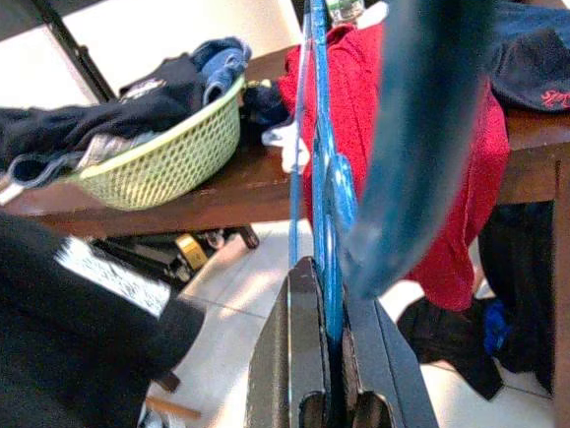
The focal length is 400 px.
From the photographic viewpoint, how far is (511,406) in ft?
2.691

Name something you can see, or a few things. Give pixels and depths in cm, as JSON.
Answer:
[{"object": "wooden table", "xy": [524, 148], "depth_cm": 33.3}]

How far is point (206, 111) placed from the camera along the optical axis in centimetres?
45.3

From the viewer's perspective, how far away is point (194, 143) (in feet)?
1.518

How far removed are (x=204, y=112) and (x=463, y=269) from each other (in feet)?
1.051

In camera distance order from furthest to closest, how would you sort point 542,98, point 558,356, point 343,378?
point 558,356, point 542,98, point 343,378

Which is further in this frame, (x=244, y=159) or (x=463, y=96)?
(x=244, y=159)

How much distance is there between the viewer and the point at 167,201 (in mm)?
523

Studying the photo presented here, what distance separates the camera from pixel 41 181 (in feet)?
1.411

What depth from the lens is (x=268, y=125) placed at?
1.818ft

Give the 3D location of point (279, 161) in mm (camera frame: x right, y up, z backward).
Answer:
(-7, 64, -491)

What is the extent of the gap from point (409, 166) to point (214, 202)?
466 mm

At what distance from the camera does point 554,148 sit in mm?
326

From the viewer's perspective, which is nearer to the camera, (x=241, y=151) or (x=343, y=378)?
(x=343, y=378)

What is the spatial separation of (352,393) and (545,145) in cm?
34.3

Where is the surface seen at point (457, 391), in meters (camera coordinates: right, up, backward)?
(0.392, -0.403, -0.892)

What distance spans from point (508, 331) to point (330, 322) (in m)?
0.953

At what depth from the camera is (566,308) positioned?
1.458 feet
